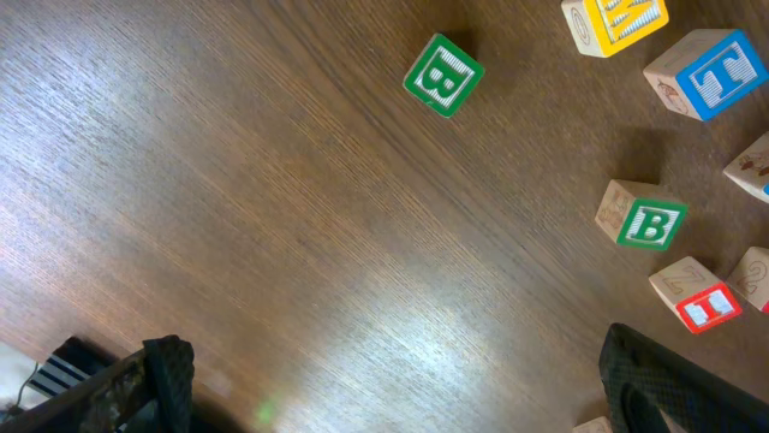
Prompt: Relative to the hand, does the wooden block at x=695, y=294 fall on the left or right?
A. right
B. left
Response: A. right

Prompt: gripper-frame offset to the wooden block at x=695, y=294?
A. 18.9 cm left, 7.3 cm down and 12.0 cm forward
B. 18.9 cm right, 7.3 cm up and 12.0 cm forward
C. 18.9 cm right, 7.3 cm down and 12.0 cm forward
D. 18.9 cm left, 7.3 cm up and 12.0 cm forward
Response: C. 18.9 cm right, 7.3 cm down and 12.0 cm forward

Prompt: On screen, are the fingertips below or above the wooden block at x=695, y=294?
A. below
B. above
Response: A. below

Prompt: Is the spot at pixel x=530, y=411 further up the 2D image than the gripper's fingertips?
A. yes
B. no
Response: B. no

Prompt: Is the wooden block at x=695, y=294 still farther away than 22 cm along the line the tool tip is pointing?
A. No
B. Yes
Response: A. No

